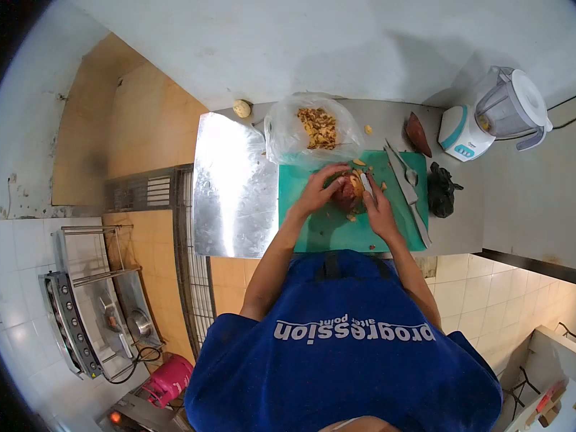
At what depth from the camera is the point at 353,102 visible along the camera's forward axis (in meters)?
0.61

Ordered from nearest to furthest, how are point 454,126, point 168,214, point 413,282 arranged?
point 413,282, point 454,126, point 168,214

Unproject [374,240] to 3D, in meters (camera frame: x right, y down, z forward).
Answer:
(0.247, 0.071, 0.599)

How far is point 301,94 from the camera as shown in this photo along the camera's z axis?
1.843 feet

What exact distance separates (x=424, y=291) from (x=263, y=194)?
517 mm

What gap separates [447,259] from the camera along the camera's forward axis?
127.3 centimetres

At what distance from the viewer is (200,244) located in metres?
0.70

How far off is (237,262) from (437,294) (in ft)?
4.98

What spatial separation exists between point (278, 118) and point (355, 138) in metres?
0.21

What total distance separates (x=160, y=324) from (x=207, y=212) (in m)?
1.63

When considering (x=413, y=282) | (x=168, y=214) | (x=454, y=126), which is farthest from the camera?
(x=168, y=214)

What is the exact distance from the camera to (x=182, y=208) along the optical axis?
5.278ft

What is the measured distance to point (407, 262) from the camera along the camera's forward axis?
44.8 cm

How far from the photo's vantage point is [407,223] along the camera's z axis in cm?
56.9

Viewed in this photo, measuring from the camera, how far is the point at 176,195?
5.325 ft

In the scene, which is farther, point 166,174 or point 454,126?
point 166,174

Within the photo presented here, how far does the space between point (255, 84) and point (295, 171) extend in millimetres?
285

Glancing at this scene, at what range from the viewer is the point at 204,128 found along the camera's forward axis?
707 mm

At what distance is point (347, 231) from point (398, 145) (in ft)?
1.01

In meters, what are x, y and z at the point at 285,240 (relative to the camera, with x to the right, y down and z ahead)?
(-0.005, 0.056, 0.504)

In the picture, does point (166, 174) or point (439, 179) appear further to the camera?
point (166, 174)

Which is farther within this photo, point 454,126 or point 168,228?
point 168,228

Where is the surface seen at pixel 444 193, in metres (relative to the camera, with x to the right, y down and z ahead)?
(0.443, -0.066, 0.514)
